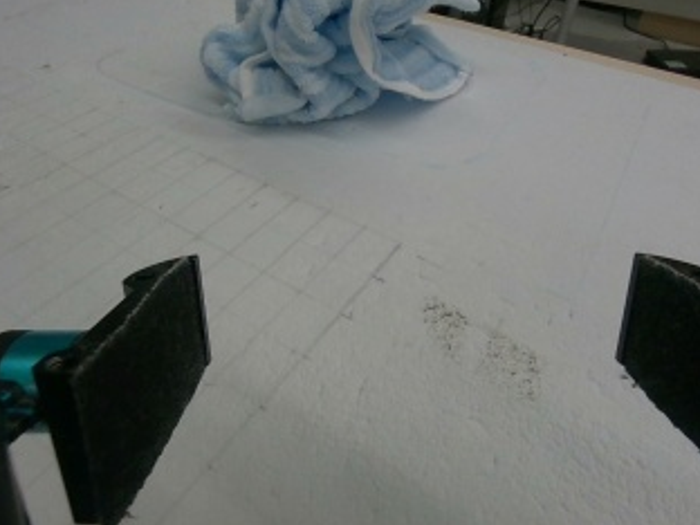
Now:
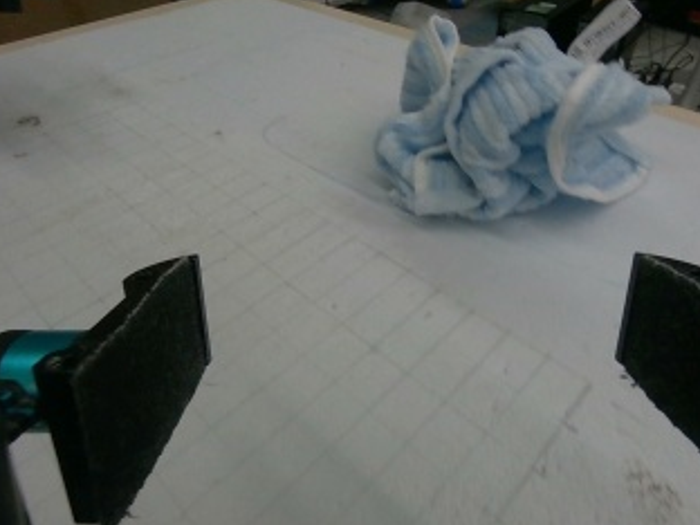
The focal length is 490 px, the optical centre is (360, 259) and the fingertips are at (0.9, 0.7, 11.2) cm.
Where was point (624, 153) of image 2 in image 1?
[448, 61]
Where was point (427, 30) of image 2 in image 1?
out of view
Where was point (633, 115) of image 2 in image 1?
[424, 1]
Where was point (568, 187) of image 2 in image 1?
[383, 80]
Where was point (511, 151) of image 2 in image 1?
[320, 44]
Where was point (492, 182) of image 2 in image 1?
[309, 79]
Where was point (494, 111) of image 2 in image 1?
[299, 3]
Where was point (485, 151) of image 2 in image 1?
[296, 46]
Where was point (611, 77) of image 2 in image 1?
out of view
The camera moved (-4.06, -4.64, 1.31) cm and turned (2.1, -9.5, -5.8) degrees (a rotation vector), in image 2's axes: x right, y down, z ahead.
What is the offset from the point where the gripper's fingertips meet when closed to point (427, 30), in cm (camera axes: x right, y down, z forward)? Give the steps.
Same point in image 1: out of view, so can't triangulate
Estimated depth: about 29.1 cm
Right of the camera = (x - centre x) * depth / focal length = (427 - 360) * 29.1 / 490 = 4.0 cm
Down from the camera = (y - centre y) * depth / focal length = (30 - 259) * 29.1 / 490 = -13.6 cm
From the fingertips = (right, down, depth) - fingertips = (4.0, -13.6, 29.1) - (0.9, 0.7, 11.2) = (3.1, -14.3, 17.9) cm
Would the fingertips close on that exact spot? no
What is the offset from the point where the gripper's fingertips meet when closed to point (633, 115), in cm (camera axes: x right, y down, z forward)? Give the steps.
Same point in image 1: (424, 1)
Lens distortion: small
Without the rotation = (424, 1) rotated by (-2.1, 9.5, 5.8) degrees = (533, 26)
Disparity in x = 533 - 633 = -100 px
Pixels from centre = 533 - 360 = 173 px
Depth = (focal length * move right - pixels from centre * move ahead) / disparity = (490 * (-4.06) - 173 * 1.31) / (-100) = (-1989.4 - 226.63) / (-100) = -2216.03 / (-100) = 22.2 cm
Right of the camera: about 12.5 cm
Down from the camera: about -6.6 cm
From the fingertips = (right, down, depth) - fingertips = (12.5, -6.6, 22.2) - (0.9, 0.7, 11.2) = (11.6, -7.3, 11.0) cm
Would the fingertips close on that exact spot? no
